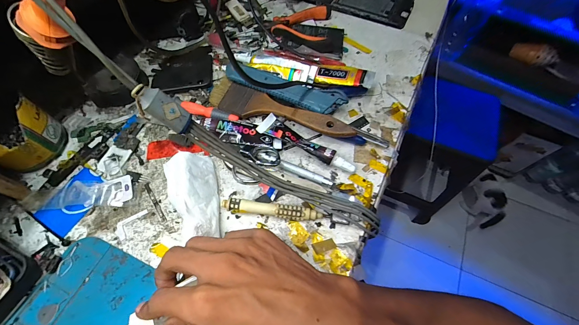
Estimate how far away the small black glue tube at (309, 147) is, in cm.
27.0
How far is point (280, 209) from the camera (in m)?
0.233
